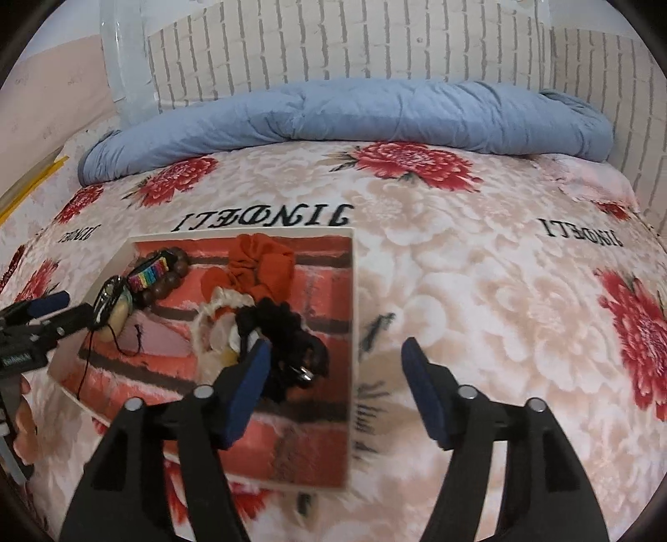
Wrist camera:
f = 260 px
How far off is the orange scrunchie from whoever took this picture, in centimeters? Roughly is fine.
23 cm

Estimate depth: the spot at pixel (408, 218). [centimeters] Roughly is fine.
32 cm

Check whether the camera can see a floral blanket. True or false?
True

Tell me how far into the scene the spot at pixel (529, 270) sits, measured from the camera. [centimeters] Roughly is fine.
24 cm

